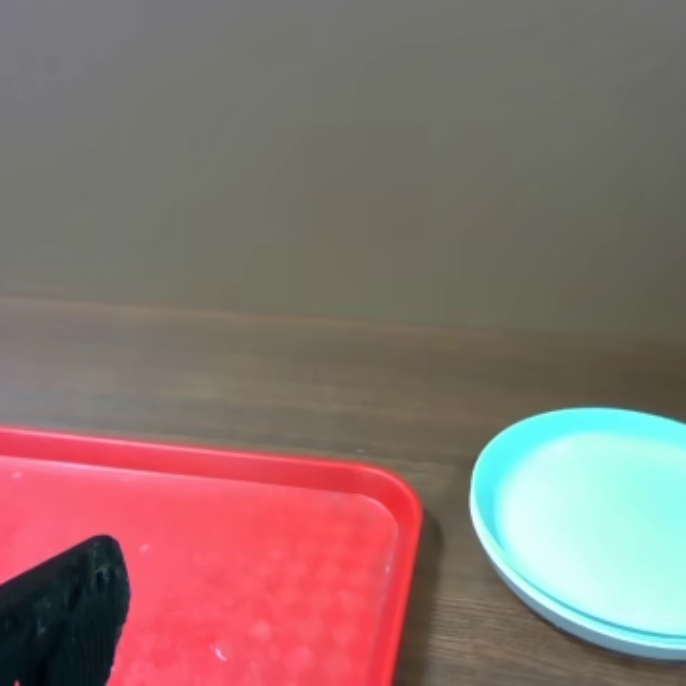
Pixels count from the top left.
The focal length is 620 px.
<question>How far left/right must the TCP travel to sit in line with the pale light blue plate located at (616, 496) in metres?</question>
<answer>Right: 0.12 m</answer>
<question>Along the direction of approach, how far does the pale light blue plate lie ahead of the tips in metres?</question>
<answer>Approx. 0.24 m</answer>
